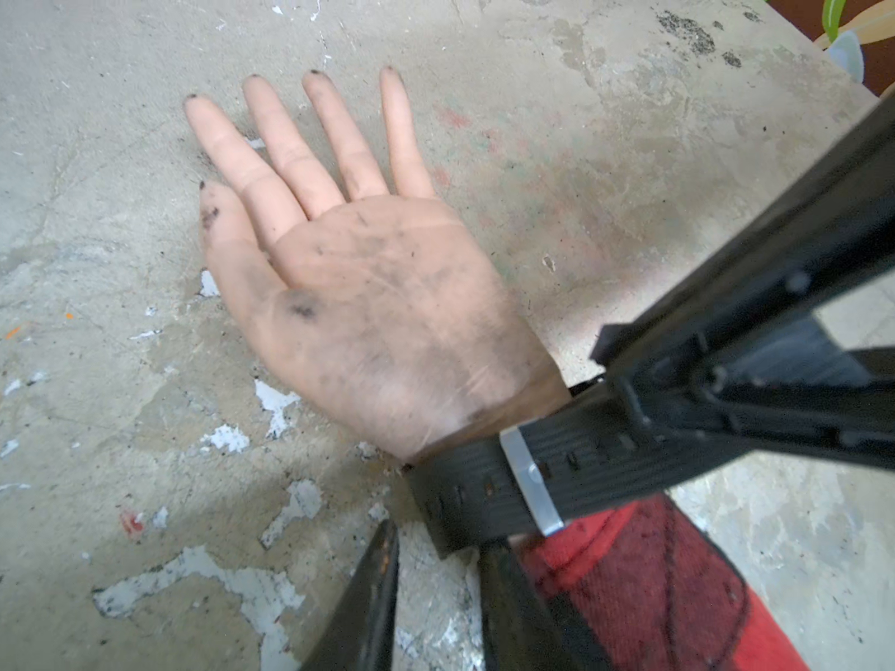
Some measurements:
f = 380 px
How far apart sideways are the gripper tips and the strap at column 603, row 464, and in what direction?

Right by 3.6 centimetres

